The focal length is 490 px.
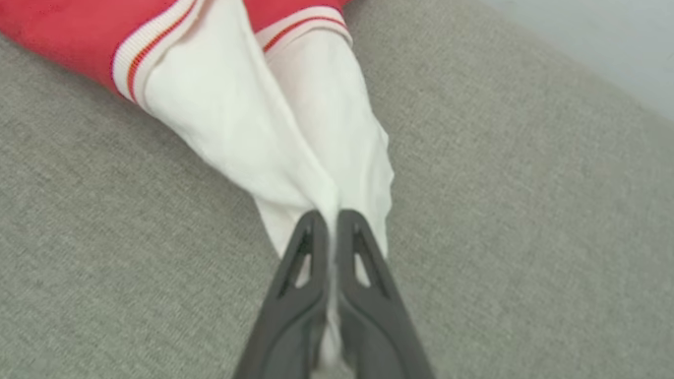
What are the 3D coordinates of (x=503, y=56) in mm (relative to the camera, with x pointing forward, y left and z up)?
(294, -101, 81)

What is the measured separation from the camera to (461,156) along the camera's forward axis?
23.7 cm

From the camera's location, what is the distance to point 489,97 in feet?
0.876

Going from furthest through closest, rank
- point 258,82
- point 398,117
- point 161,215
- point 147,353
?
point 398,117
point 161,215
point 147,353
point 258,82

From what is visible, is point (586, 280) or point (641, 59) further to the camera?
point (641, 59)

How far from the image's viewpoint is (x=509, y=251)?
0.217 meters

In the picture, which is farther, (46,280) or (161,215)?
(161,215)

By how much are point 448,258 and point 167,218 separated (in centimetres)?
11.7

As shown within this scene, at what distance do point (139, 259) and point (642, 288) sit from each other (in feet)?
0.749

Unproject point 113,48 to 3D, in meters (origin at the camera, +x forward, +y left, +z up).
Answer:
(0.150, 0.071, 0.045)

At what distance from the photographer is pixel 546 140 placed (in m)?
0.264

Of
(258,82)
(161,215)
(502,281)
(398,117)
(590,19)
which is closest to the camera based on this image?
(258,82)

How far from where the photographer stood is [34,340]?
15.1 centimetres

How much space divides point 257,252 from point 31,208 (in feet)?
0.274

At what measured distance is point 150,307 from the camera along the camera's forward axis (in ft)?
0.540

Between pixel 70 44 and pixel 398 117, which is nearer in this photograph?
pixel 70 44

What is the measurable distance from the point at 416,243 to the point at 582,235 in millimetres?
92

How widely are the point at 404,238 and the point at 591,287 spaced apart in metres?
0.094

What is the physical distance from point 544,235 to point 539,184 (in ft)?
0.096

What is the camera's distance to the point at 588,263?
228 millimetres

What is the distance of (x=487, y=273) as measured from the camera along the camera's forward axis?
20.8 centimetres

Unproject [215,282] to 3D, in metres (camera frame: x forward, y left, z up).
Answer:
(0.175, 0.045, -0.034)

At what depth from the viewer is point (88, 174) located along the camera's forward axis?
18.1cm
